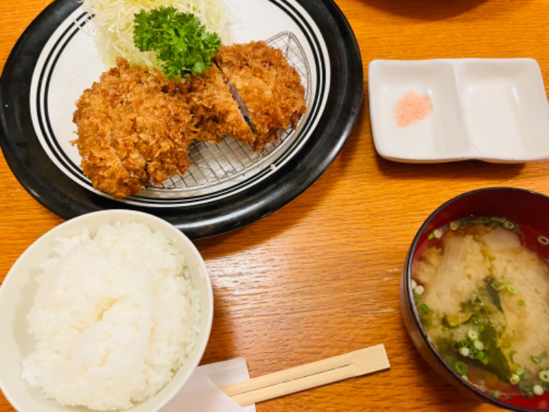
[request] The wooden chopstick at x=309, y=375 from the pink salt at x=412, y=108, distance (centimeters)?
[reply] The estimated distance from the pink salt at x=412, y=108 to the wooden chopstick at x=309, y=375 is 21.0 cm.
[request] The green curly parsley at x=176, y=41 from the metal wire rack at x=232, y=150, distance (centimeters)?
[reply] The estimated distance from the metal wire rack at x=232, y=150 to the green curly parsley at x=176, y=41 is 8.4 cm.
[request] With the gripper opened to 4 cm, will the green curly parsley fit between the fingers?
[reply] no
